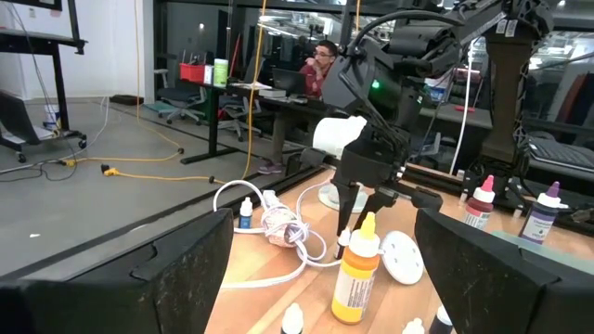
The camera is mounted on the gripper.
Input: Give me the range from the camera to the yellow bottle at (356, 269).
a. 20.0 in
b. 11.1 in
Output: b
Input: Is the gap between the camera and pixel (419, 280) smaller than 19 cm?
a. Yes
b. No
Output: b
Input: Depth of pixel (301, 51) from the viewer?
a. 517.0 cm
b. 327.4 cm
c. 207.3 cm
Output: b
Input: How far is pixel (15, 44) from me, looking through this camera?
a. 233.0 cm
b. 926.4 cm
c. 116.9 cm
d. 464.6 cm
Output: a
